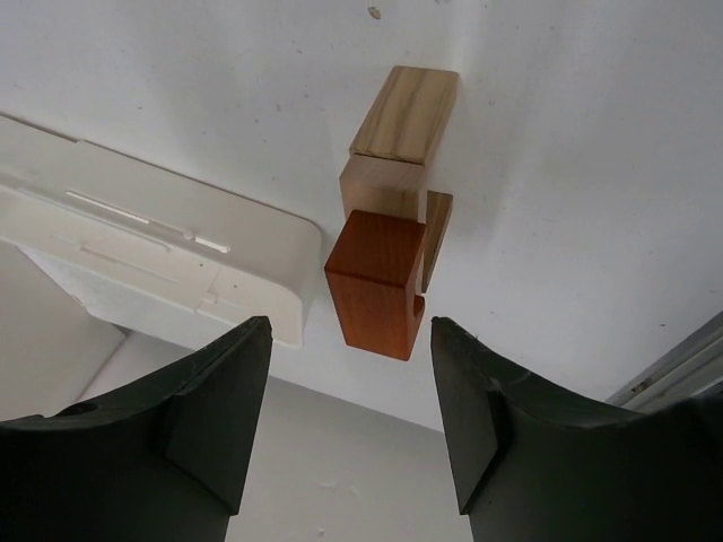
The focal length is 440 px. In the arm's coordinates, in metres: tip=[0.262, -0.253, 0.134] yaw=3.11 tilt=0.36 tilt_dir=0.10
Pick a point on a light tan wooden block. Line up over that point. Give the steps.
Light tan wooden block: pixel (408, 117)
Spot straight below the gripper: (361, 293)
Error right in the picture ≈ -0.005 m, ignoring height (the point only appears right of the landing spot because of the viewpoint)
Error up in the picture ≈ 0.028 m
Picture right, in the arm's axes = (cos(yaw), sin(yaw)) = (cos(3.11), sin(3.11)) = (-1.000, 0.032)
Picture up, in the arm's axes = (-sin(yaw), cos(yaw)) = (-0.032, -1.000)
Move = error right · picture right + error up · picture up = -0.005 · (-1.000, 0.032) + 0.028 · (-0.032, -1.000) = (0.004, -0.028) m
Goal = tip + move = (0.262, -0.253) + (0.004, -0.028) = (0.266, -0.281) m
Distance to move = √(0.004² + (-0.028)²) = 0.028 m
Lined up before the move (within 0.02 m)? 0.028 ≥ 0.02, so no
